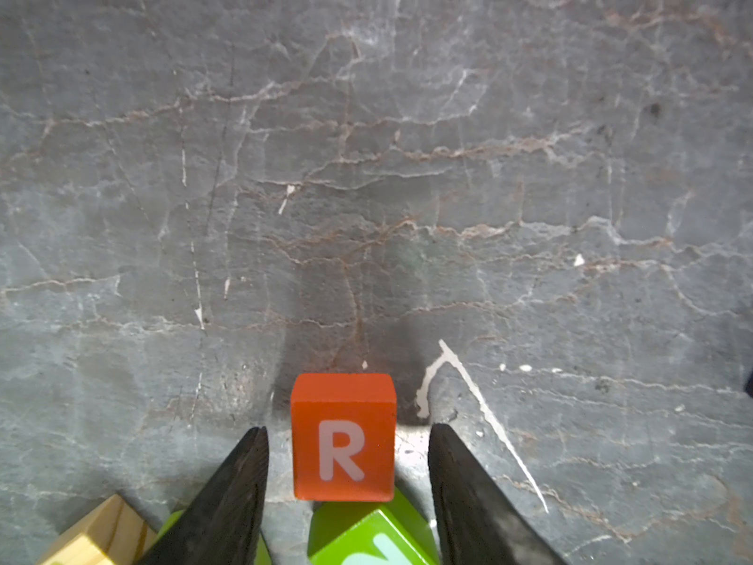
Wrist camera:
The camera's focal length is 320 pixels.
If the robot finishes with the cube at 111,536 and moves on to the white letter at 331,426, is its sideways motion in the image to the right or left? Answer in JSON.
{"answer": "right"}
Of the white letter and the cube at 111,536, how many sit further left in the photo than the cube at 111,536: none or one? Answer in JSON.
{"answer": "none"}
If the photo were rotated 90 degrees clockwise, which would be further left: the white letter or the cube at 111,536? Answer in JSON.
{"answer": "the cube"}
